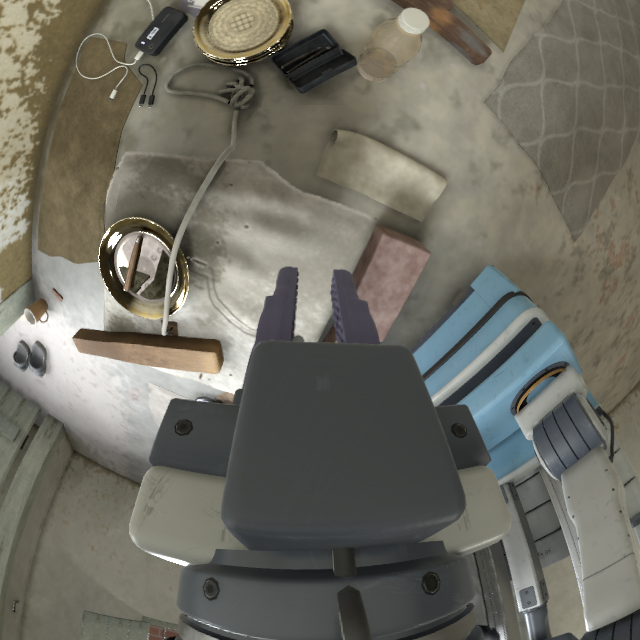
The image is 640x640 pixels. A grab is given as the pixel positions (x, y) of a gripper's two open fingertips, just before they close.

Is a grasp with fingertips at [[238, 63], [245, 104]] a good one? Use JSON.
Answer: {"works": false, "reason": "finger_hits_object"}

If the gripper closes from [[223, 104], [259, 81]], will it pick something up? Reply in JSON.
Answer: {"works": false, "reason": "blocked"}

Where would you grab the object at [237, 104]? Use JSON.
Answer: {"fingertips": [[234, 75], [244, 113]]}

